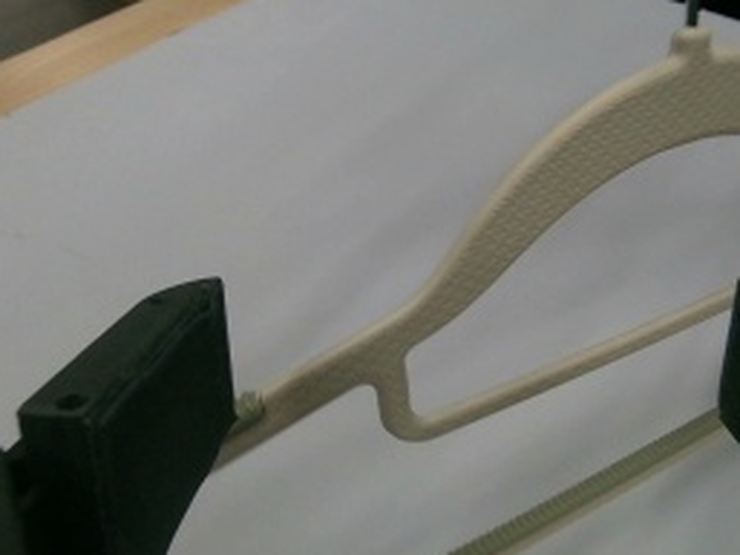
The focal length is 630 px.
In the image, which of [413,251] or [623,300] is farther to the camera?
[413,251]

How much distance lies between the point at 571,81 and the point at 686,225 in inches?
5.31

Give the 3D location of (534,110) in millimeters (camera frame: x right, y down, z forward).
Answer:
(100, -101, 370)

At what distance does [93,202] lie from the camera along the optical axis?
32.4 cm

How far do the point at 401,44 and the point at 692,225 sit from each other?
0.23m

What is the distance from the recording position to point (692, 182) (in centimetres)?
32.5

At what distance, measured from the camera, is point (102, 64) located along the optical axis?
17.54 inches

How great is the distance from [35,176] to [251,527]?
23.0 cm

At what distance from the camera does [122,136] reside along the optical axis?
360mm

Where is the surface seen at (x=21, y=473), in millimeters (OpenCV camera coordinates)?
(-36, 20, 67)

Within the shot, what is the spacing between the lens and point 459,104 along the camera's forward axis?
1.233ft

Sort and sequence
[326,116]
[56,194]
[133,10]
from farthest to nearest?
[133,10] → [326,116] → [56,194]

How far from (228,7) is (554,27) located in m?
0.25

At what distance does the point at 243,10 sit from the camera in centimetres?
45.5

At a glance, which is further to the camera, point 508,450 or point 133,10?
point 133,10

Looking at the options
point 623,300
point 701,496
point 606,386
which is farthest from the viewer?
point 623,300

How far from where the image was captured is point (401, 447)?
230 millimetres

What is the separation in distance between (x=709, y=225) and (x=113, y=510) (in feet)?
1.02

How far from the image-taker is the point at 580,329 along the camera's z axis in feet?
0.86

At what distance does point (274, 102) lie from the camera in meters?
0.38

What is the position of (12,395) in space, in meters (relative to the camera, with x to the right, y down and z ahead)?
(-0.139, 0.046, 0.250)

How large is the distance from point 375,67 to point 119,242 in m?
0.20

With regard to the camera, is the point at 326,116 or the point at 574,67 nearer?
the point at 326,116
